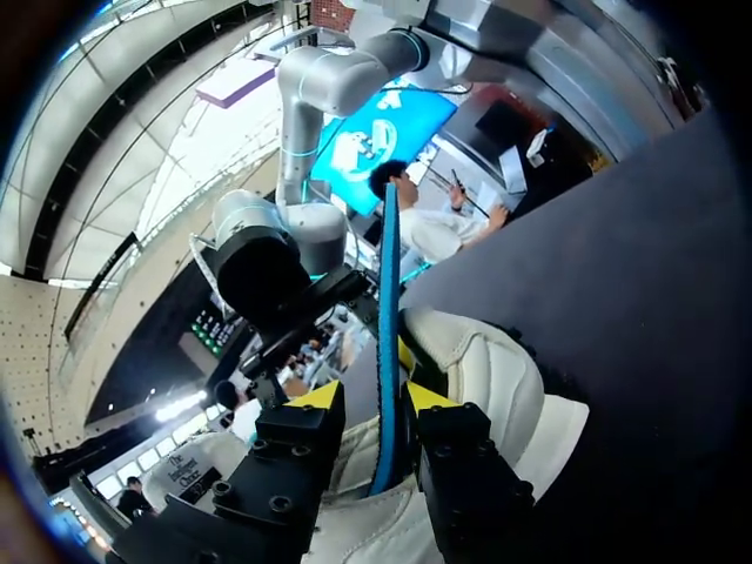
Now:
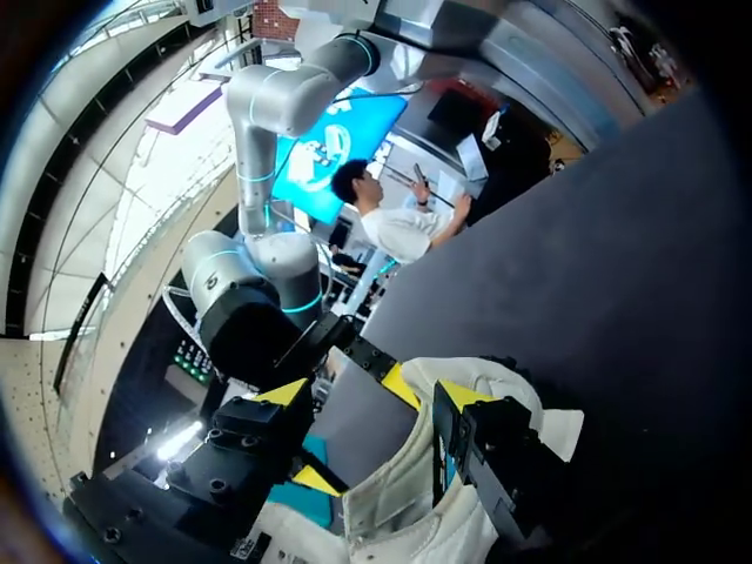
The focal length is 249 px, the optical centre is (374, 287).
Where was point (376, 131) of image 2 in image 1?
[423, 131]
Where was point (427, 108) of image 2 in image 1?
[475, 117]
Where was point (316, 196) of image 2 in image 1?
[357, 187]
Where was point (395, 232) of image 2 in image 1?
[428, 228]
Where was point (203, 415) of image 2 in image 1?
[209, 386]
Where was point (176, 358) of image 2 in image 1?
[193, 327]
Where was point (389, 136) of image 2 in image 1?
[435, 139]
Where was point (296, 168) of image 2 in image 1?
[340, 156]
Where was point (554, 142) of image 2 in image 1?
[596, 168]
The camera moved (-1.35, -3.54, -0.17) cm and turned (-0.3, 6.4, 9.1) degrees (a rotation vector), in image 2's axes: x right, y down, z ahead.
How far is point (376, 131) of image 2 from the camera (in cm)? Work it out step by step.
Match in image 1: (423, 131)
Lens distortion: too large to triangulate
Estimated depth ≈ 138.1 cm
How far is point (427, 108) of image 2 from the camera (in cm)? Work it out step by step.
Match in image 1: (475, 117)
Lens distortion: too large to triangulate
Estimated depth ≈ 145.7 cm
